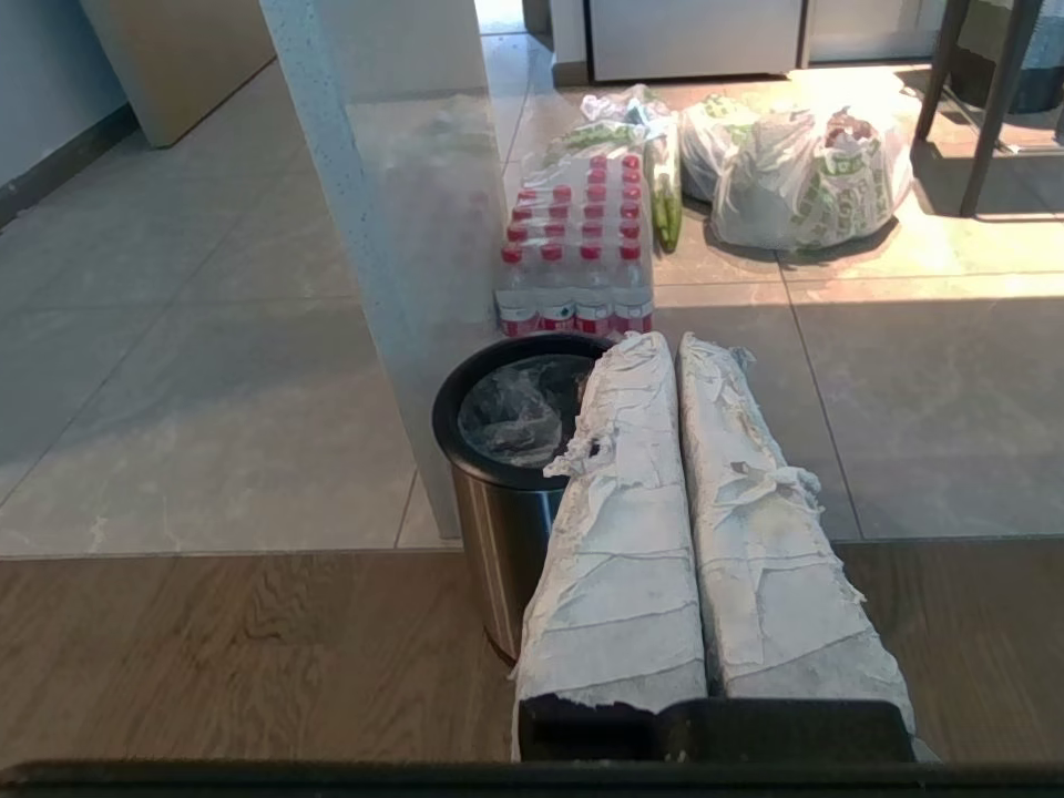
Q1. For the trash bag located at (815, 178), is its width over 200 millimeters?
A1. yes

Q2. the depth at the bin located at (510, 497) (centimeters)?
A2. around 59.8 centimeters

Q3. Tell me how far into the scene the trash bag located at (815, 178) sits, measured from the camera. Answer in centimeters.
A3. around 134.8 centimeters

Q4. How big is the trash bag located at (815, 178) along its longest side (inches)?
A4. around 14.9 inches

